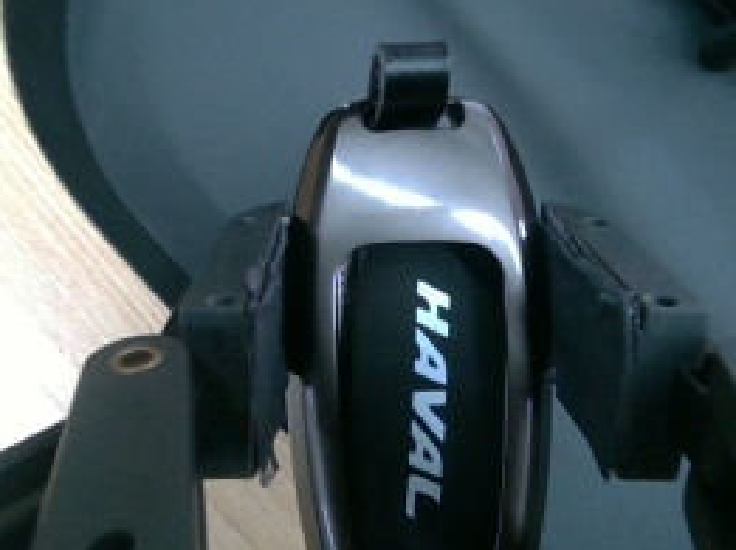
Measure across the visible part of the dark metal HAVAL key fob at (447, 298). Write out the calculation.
True size ≈ 3.3 cm
Opposite edges: (291, 298), (534, 298)
Size in the image = 534 - 291 = 243 px
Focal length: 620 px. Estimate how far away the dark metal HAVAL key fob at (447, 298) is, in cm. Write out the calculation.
Distance = focal length × true size / size in the image = 620 × 3.3 / 243 = 8.4 cm
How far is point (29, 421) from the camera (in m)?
0.156
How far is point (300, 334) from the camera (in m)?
0.086
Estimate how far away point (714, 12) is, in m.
0.162
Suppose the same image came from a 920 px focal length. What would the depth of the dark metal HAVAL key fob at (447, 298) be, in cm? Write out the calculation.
Distance = focal length × true size / size in the image = 920 × 3.3 / 243 = 12.5 cm
